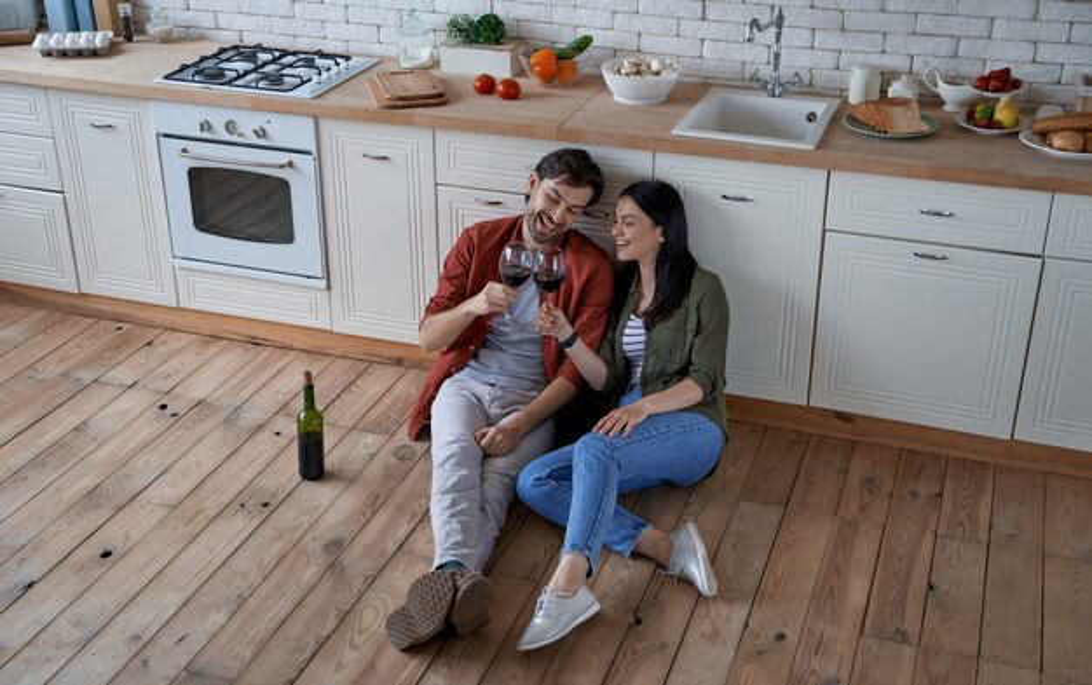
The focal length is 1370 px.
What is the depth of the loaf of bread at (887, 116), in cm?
387.9
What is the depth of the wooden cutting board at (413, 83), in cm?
425.0
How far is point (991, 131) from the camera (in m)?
3.92
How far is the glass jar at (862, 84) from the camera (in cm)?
413.7
